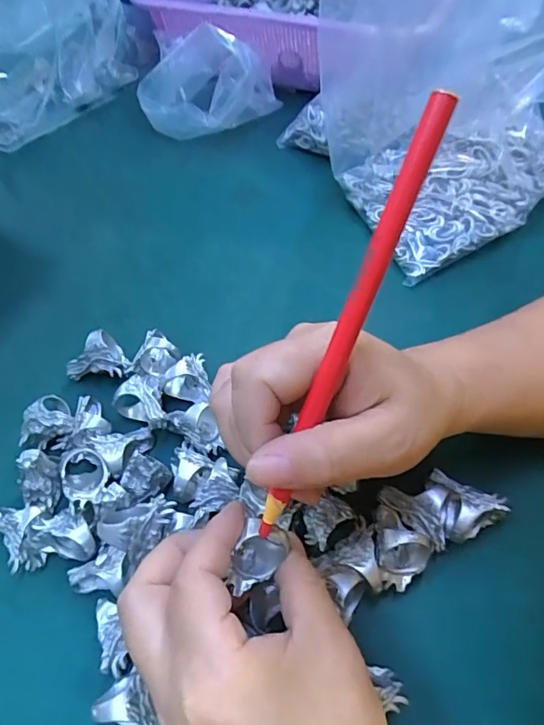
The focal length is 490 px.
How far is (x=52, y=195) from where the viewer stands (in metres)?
0.449

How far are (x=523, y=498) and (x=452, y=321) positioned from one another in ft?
0.413

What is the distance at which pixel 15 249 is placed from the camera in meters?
0.411

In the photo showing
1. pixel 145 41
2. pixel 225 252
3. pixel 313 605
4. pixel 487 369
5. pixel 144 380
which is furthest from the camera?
pixel 145 41

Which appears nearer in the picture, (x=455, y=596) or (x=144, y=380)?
(x=455, y=596)

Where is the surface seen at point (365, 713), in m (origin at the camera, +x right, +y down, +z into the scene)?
(0.031, 0.117, 0.166)

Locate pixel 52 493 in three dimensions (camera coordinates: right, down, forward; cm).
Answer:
(-12.3, 7.3, 27.3)

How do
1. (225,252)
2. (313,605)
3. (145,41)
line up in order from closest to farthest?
1. (313,605)
2. (225,252)
3. (145,41)

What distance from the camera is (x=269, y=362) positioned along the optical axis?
0.179m

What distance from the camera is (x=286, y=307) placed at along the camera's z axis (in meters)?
0.368

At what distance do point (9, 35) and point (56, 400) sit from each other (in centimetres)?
41.4

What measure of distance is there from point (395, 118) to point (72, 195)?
0.295m

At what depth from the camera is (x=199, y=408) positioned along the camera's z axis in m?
0.282

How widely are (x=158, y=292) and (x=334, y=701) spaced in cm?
28.5

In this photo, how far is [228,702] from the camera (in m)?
0.152

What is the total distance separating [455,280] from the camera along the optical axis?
0.362 m

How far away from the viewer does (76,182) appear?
1.501ft

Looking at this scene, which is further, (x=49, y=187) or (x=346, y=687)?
(x=49, y=187)

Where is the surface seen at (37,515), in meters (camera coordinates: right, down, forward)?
(-0.125, 0.082, 0.259)

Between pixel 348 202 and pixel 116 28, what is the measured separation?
0.341 metres

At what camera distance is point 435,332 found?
0.342 metres

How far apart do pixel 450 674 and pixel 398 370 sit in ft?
0.494

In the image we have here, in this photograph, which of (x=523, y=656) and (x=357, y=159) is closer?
(x=523, y=656)
